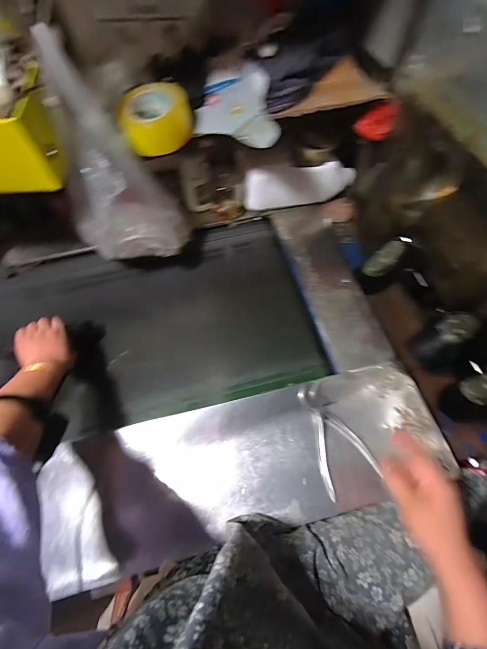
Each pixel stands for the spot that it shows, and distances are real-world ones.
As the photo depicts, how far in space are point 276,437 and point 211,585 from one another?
1.040ft

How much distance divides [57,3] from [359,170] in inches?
26.56

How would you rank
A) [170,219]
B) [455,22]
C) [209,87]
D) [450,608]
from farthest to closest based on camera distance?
[170,219]
[209,87]
[455,22]
[450,608]

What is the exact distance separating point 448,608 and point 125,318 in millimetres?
692

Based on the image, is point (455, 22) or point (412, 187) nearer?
point (455, 22)

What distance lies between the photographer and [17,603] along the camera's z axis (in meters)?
0.192

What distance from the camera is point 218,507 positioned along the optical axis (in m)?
0.499

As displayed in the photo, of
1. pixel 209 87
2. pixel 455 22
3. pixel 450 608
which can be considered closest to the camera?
pixel 450 608

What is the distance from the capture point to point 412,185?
24.08 inches

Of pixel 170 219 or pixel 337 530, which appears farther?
pixel 170 219

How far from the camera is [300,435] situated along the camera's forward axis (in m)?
0.552

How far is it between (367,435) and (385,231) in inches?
18.81

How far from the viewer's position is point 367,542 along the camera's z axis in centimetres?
44.0

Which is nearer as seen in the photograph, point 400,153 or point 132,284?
point 400,153

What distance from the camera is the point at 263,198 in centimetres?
80.5

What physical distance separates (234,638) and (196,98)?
76.8 cm

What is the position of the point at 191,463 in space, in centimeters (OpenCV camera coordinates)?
(-9.1, 24.5, 52.9)

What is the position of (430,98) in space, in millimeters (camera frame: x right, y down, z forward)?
(319, -387, 513)

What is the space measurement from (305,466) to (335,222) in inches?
25.96

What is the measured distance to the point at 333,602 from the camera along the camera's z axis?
1.315ft

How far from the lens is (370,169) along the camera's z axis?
0.696 metres

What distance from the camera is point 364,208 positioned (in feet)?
2.552

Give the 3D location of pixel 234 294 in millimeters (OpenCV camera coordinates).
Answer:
(-24, -85, 845)
